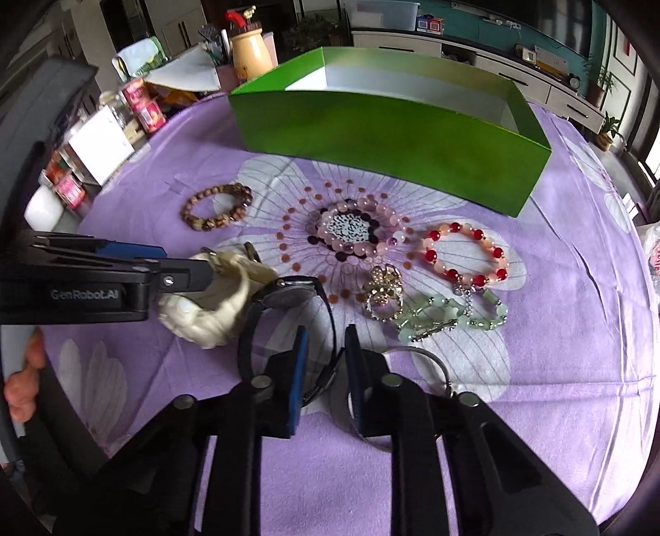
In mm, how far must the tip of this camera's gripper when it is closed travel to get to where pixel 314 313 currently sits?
23

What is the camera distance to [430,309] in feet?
0.451

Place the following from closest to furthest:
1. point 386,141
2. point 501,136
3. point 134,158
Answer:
point 501,136 < point 386,141 < point 134,158

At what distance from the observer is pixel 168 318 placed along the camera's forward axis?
0.382ft

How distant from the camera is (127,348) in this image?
0.474 feet

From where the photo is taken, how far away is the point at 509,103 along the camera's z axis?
0.203 meters

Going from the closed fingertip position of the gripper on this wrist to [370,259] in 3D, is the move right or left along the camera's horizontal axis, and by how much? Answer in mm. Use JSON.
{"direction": "right", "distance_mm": 28}

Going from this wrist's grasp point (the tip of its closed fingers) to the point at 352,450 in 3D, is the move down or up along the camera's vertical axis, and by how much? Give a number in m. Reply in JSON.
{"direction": "down", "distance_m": 0.057}

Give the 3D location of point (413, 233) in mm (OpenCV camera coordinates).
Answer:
(61, -25, 171)

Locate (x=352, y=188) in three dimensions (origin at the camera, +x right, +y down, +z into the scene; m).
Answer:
(0.021, -0.065, 0.197)

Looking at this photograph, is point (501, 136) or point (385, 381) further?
point (501, 136)

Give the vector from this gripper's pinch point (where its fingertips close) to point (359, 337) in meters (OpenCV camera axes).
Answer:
(0.018, 0.002, 0.009)

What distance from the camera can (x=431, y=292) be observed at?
0.147 meters

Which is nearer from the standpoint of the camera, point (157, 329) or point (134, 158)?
point (157, 329)

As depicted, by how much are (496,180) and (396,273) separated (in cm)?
11.2

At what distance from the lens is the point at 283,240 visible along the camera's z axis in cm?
17.9

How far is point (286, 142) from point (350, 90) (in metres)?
0.189

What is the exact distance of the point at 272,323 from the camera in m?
0.148

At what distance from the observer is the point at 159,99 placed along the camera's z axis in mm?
341

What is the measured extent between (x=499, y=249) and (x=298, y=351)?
15.2 cm

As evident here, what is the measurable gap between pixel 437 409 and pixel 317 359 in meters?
0.077

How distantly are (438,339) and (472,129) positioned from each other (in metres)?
0.136

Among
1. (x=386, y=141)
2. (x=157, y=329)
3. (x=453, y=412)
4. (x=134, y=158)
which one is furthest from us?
(x=134, y=158)

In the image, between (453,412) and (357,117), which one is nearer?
(453,412)

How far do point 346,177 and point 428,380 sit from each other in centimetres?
16.6

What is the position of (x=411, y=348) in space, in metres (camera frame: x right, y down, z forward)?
(0.046, 0.044, 0.128)

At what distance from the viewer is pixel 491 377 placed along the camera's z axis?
0.375 feet
